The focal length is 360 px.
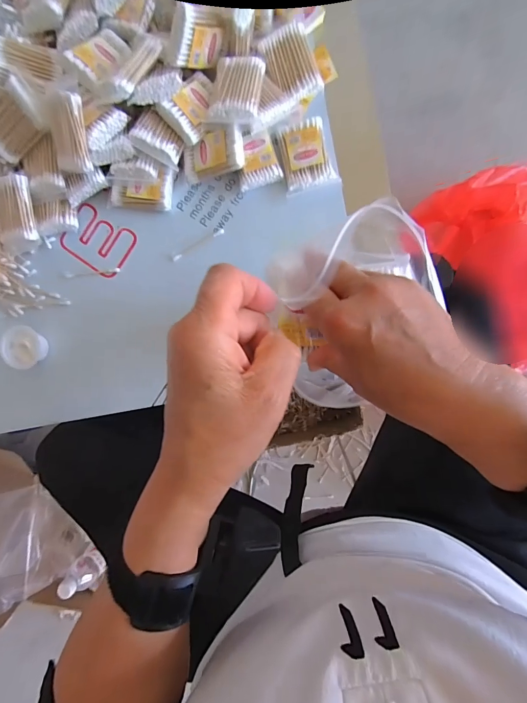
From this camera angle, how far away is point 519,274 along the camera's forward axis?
680mm

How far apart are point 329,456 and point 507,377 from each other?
2.426 ft

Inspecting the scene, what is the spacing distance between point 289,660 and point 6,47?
2.018ft

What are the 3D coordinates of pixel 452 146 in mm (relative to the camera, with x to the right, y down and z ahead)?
(449, -486, 845)

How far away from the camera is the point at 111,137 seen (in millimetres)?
406

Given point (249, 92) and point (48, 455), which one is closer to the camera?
point (249, 92)

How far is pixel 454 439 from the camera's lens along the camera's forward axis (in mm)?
189

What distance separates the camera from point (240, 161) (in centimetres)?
42.2

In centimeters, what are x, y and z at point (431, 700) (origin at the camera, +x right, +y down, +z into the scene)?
(6.7, 14.0, 14.3)

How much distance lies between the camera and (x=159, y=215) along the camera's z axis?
17.94 inches

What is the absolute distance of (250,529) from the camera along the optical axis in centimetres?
22.3

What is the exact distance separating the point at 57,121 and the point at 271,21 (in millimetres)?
282

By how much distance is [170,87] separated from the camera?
0.389 metres

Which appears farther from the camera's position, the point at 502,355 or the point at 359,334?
the point at 502,355

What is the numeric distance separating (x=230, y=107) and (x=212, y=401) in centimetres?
37.3

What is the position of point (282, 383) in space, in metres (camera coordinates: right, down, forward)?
(0.009, 0.016, 0.177)

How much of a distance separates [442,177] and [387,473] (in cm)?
76.8

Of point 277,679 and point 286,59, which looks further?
point 286,59

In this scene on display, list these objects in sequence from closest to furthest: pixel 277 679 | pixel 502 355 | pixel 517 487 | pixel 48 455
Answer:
pixel 277 679
pixel 517 487
pixel 48 455
pixel 502 355

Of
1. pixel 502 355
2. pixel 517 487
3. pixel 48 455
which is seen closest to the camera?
pixel 517 487

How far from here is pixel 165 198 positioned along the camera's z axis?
0.442 m

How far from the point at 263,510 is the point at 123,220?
41.8cm

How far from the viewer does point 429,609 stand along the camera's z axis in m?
0.177
